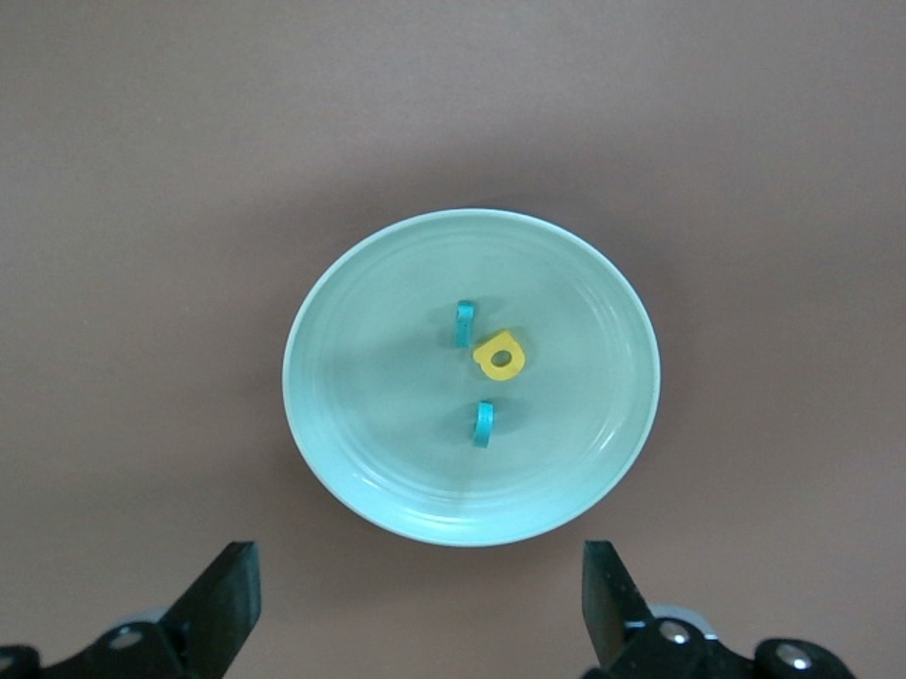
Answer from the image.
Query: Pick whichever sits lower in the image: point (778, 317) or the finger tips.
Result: The finger tips.
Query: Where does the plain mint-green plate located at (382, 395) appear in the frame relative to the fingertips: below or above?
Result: Above.
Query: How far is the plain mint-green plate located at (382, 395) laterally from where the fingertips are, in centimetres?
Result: Left by 3.2 centimetres.
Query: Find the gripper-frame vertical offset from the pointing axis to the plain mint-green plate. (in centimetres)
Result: Up by 2.1 centimetres.
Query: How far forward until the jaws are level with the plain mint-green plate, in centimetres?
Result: 14.8 centimetres.
